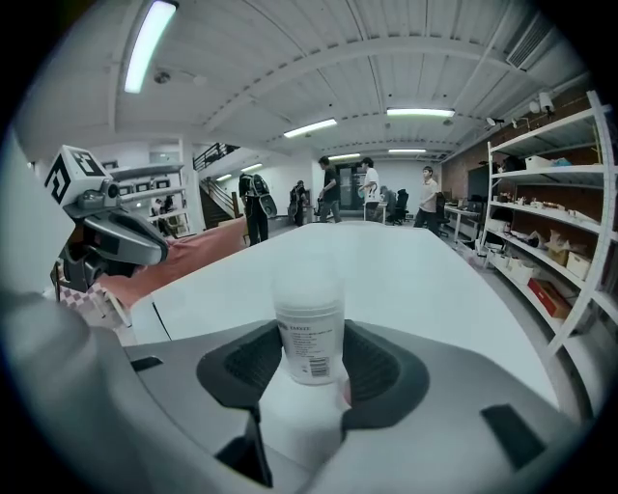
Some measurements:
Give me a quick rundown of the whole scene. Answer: Wide fisheye view of an indoor workshop or lab, with a gripper in the foreground around a translucent container with a printed label and barcode, over a big white table. Several people are standing toward the back, with loaded white shelves on the right. On the left there's another device with a black-and-white marker cube on it, plus a reddish cloth-like surface and a staircase behind.
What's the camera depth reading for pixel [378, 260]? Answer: 31.4 cm
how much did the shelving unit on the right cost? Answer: can't tell from the photo
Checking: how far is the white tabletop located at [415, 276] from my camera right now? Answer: 23.6 cm
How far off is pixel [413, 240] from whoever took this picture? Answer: 42.8 cm
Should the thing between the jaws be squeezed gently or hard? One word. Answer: Gently
